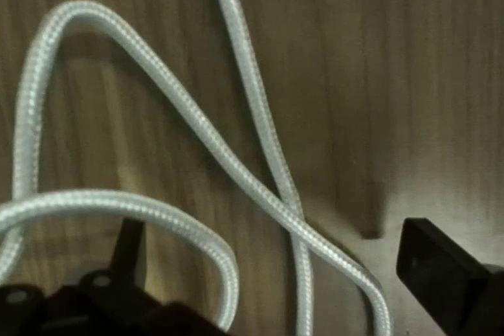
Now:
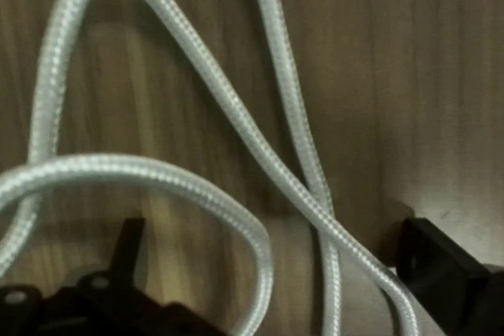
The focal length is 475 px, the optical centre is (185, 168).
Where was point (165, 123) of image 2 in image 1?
[138, 143]
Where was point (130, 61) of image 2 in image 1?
[105, 87]
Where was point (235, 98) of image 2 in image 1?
[199, 121]
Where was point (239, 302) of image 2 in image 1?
[208, 303]
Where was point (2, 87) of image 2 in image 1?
out of view
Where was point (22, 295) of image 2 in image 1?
on the gripper
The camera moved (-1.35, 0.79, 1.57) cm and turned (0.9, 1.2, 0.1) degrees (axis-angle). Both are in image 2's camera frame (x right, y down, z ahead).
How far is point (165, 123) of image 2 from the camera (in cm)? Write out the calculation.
In image 1: (138, 143)
Lens distortion: small
Corrected for the turn = (138, 143) rotated by (-0.9, -1.2, -0.1) degrees = (128, 151)
Shift in x = 128 - 165 = -37 px
Pixels from centre = 128 - 185 = -57 px
Depth = (focal length * move right - pixels from centre * move ahead) / shift = (475 * (-1.35) - (-57) * 1.57) / (-37) = (-641.25 - (-89.49)) / (-37) = -551.76 / (-37) = 14.9 cm
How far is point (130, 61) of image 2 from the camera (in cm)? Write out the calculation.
In image 1: (105, 87)
Lens distortion: small
Corrected for the turn = (105, 87) rotated by (-0.9, -1.2, -0.1) degrees = (95, 95)
Shift in x = 95 - 130 = -35 px
Pixels from centre = 95 - 185 = -90 px
Depth = (focal length * move right - pixels from centre * move ahead) / shift = (475 * (-1.35) - (-90) * 1.57) / (-35) = (-641.25 - (-141.3)) / (-35) = -499.95 / (-35) = 14.3 cm
